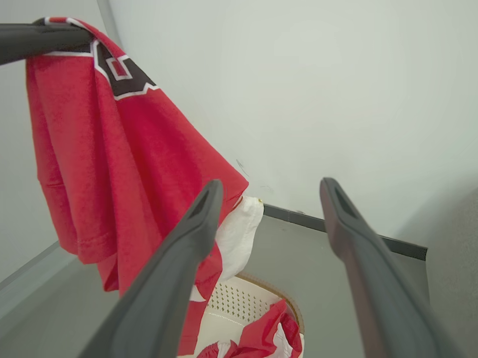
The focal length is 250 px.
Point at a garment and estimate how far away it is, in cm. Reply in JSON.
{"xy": [128, 163], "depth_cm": 16.5}
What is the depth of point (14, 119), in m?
0.50
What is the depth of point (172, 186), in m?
0.19
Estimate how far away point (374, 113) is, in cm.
48.6
